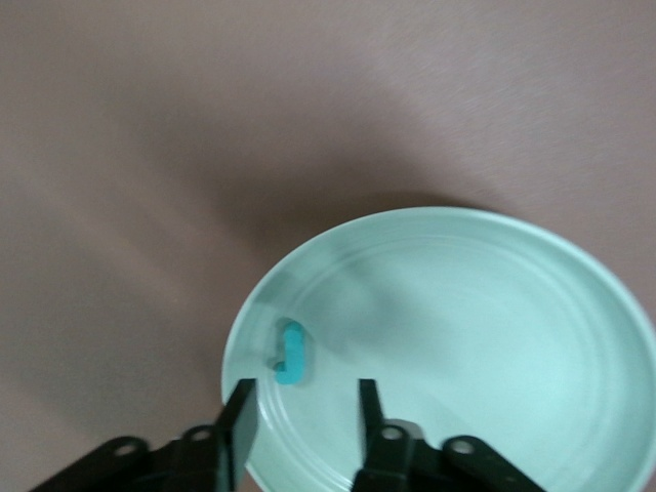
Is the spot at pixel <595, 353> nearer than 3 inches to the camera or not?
No
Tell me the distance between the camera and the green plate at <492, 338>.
Roughly 7.5 inches
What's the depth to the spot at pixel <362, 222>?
Roughly 6.2 inches
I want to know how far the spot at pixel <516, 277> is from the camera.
Roughly 7.0 inches
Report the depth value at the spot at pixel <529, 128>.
Roughly 6.4 inches
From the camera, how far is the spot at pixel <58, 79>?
Roughly 7.3 inches
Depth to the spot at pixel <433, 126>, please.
Roughly 6.6 inches
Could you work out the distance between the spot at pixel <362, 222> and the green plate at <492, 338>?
Roughly 3.5 inches
